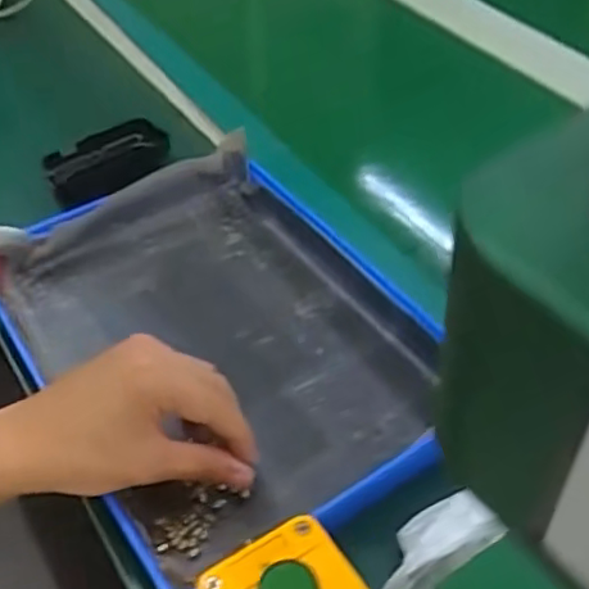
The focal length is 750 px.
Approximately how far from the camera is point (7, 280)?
552 mm

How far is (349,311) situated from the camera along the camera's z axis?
542mm

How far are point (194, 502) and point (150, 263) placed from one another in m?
0.217

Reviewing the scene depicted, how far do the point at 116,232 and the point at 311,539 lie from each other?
33.5cm

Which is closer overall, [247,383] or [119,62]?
[247,383]

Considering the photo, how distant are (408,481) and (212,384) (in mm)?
131

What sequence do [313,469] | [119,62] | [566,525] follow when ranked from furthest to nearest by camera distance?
[119,62] → [313,469] → [566,525]

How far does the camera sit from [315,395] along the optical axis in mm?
497

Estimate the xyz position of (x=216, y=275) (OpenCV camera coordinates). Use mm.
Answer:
(-60, -15, 574)

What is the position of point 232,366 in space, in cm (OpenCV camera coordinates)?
(-4.3, 5.0, 51.8)

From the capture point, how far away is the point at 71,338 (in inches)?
21.30

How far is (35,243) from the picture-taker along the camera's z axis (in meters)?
0.571

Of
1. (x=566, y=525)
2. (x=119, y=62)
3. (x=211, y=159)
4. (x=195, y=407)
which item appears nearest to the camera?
(x=566, y=525)

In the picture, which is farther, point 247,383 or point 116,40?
point 116,40

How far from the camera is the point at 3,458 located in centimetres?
38.0

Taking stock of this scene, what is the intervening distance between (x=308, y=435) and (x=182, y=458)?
0.106 metres

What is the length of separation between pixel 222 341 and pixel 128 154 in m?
0.251

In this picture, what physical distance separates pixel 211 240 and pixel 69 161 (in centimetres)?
16.9

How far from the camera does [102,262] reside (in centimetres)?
59.2

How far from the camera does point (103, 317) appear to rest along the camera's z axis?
1.786 ft

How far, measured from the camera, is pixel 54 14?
89.4 cm

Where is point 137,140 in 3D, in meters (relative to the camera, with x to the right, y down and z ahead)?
(-0.144, -0.141, 0.694)

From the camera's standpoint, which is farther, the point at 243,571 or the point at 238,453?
the point at 238,453
